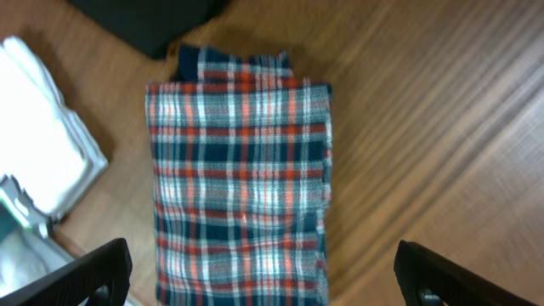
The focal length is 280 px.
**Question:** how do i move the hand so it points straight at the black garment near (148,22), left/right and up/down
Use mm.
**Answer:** left: 113; up: 75

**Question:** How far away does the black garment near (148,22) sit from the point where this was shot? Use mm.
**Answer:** 252

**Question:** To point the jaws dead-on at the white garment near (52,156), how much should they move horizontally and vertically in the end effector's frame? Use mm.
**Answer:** left: 235; down: 56

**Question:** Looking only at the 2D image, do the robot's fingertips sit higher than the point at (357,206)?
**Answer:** no

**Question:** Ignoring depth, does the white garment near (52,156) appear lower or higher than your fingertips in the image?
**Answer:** higher

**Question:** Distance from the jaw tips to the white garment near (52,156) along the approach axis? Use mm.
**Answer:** 192

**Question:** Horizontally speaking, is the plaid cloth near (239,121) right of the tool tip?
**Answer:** no

